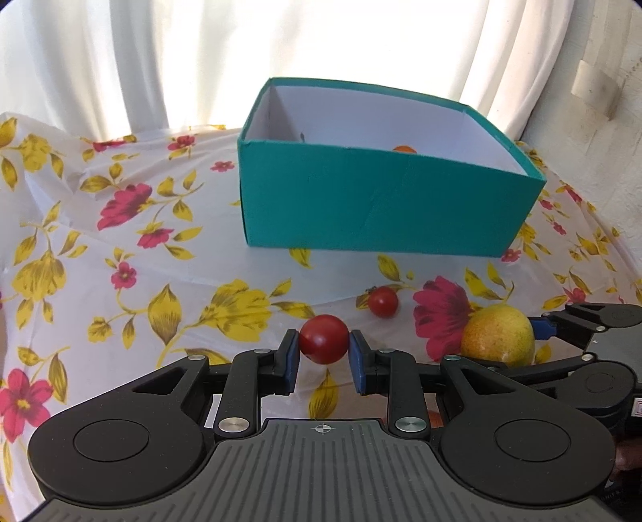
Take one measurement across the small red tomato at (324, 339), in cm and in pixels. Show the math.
Actual size ~ 2.4 cm
Endpoints: (324, 314), (324, 364)
Size in the image = 364 - 314 = 50 px
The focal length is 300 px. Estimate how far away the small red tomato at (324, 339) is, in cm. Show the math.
Depth = focal length * actual size / size in the image = 300 * 2.4 / 50 = 14.4 cm
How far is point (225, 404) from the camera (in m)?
0.069
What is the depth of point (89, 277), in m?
0.229
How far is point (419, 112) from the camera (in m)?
0.367
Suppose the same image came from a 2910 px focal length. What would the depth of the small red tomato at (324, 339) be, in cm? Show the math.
Depth = focal length * actual size / size in the image = 2910 * 2.4 / 50 = 139.7 cm
